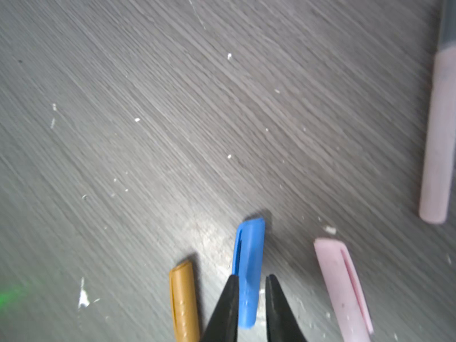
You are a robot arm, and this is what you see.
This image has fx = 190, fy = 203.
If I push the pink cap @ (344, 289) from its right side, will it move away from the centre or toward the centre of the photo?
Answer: Toward the centre.
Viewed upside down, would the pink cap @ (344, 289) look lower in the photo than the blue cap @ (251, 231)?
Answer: No.
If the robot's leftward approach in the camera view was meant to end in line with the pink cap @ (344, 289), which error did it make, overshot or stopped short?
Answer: Overshot.
